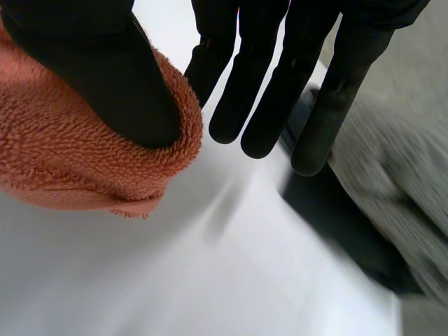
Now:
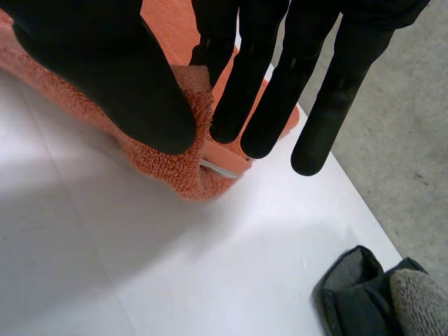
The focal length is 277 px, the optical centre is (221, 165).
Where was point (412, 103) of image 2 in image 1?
out of view
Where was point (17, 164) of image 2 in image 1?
out of view
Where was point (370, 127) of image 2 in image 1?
out of view
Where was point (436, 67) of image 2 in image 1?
out of view
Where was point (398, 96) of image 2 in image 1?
out of view
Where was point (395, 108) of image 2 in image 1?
out of view
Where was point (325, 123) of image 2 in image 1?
on the gripper
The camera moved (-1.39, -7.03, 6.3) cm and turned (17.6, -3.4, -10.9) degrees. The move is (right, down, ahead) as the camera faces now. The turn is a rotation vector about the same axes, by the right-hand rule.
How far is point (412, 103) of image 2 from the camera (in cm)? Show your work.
Same point in image 1: out of view, so can't triangulate
Estimated depth ≈ 49.8 cm
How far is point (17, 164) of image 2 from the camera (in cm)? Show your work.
Same point in image 1: out of view, so can't triangulate
Estimated depth ≈ 13.1 cm
